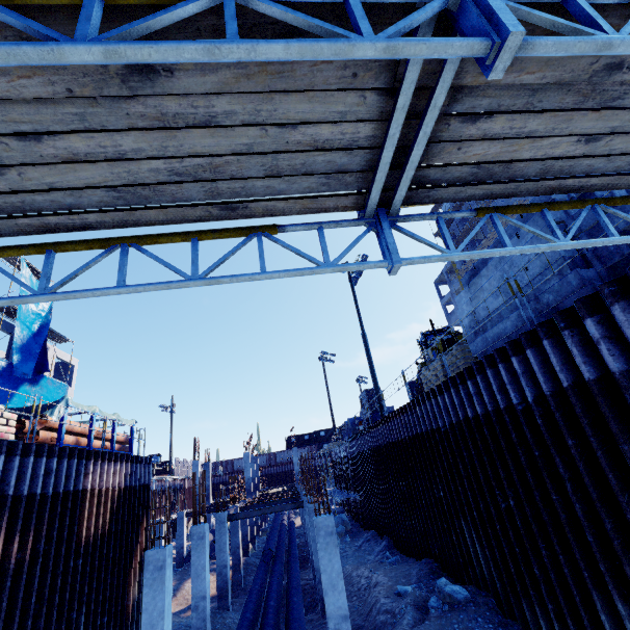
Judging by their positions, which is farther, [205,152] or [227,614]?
[227,614]

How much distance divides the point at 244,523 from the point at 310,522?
15.8 metres

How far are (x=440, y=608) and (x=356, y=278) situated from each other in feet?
61.1

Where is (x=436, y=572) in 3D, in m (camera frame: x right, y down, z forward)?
(4.39, 9.30, 12.15)

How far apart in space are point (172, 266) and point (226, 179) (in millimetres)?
739

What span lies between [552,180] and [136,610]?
63.8ft

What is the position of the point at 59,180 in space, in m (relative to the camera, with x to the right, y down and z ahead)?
(-1.57, -0.83, 2.04)

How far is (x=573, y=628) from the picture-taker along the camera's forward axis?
21.2 feet

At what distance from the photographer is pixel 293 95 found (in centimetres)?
179

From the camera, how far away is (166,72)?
1587 mm

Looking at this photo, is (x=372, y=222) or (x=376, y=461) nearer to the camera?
(x=372, y=222)

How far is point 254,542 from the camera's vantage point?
3081cm

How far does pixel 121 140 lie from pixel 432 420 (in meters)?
11.8

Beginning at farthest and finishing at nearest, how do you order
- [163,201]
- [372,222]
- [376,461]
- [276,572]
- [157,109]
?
1. [376,461]
2. [276,572]
3. [372,222]
4. [163,201]
5. [157,109]

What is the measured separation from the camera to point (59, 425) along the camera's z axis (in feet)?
37.1

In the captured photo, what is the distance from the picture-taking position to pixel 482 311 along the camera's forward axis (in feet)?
30.0

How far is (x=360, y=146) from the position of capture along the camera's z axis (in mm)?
2152

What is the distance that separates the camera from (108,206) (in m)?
2.28

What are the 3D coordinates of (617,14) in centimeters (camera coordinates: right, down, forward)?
(155, -155, 170)

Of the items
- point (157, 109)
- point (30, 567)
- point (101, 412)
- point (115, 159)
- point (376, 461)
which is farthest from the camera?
point (376, 461)

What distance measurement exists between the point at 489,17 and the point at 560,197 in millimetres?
7935

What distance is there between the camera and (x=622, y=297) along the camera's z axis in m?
4.88

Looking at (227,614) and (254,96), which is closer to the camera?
(254,96)
